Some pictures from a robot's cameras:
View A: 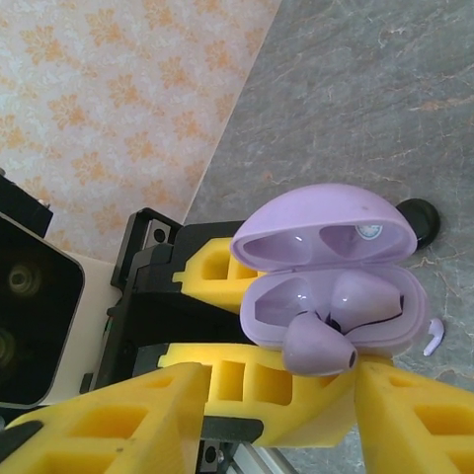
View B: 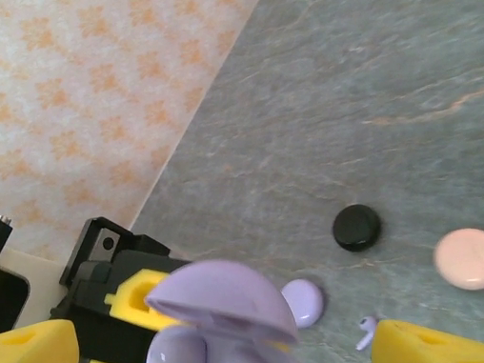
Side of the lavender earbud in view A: right.
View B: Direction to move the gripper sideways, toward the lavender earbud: right.
